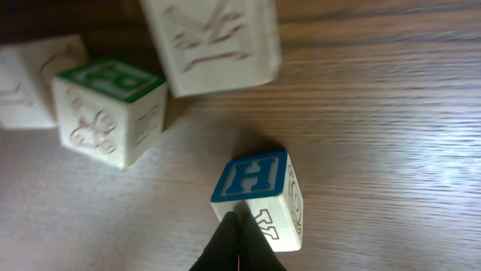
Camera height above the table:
9.6 centimetres
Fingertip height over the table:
3.3 centimetres
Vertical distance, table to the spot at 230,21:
2.4 centimetres
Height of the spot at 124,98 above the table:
2.7 centimetres
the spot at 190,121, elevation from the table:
0.0 centimetres
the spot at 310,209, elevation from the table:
0.0 centimetres
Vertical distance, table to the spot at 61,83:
3.1 centimetres
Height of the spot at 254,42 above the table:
2.4 centimetres
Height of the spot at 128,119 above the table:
3.0 centimetres
